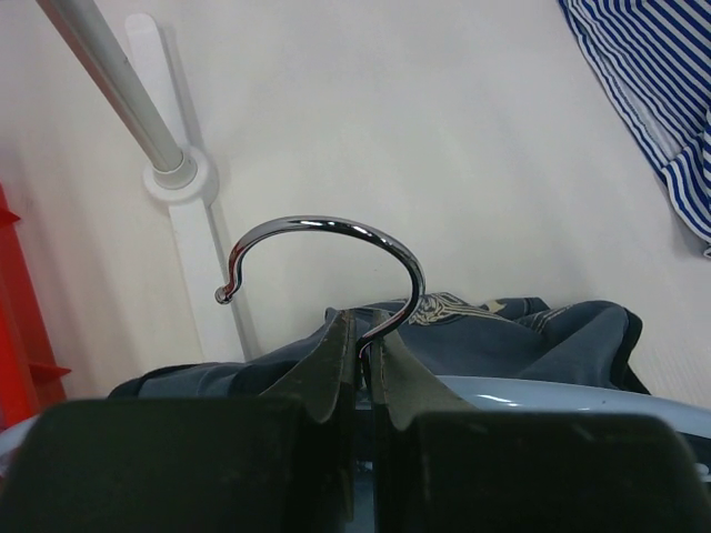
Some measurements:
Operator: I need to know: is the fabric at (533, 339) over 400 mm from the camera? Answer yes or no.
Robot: no
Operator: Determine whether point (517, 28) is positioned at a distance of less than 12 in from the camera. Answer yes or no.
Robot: no
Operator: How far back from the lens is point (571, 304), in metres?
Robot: 0.356
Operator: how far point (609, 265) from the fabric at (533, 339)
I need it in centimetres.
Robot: 11.3
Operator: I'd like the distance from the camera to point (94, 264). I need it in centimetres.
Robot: 36.5
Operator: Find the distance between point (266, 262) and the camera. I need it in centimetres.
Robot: 36.6
